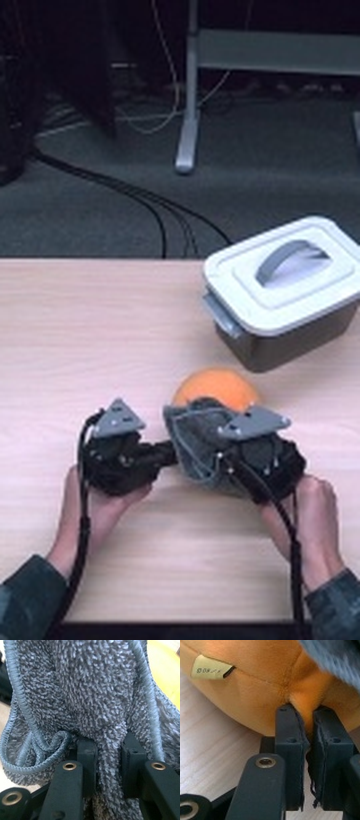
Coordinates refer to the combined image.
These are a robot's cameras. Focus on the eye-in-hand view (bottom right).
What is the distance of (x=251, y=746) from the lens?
0.527ft

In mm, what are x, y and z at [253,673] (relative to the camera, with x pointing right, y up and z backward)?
(-7, 25, -106)

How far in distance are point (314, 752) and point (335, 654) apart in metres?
0.04

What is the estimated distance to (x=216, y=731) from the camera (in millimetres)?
161

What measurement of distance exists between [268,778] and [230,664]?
2.34 inches

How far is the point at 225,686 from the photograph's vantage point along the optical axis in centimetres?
11.3

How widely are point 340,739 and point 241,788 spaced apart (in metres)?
0.04

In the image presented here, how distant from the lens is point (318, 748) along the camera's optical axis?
8.3 centimetres

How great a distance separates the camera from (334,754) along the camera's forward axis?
7.6cm

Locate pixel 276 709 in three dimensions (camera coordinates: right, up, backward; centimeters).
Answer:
(0.3, 0.8, -9.7)

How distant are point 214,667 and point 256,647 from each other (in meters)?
0.02

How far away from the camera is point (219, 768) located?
14.8 cm

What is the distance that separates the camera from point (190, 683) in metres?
0.18

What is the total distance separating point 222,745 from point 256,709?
54mm

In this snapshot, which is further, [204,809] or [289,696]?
[289,696]

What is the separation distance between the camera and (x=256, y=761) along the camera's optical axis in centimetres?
7.3

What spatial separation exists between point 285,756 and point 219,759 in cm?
8.2

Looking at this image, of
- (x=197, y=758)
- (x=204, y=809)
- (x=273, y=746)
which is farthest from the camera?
(x=197, y=758)

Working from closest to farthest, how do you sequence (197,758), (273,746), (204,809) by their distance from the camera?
(204,809) → (273,746) → (197,758)

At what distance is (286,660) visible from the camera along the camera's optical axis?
3.65 inches

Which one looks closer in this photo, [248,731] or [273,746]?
[273,746]

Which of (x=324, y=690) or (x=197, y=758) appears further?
(x=197, y=758)

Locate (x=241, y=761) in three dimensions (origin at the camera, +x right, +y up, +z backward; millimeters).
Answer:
(-17, -19, -153)
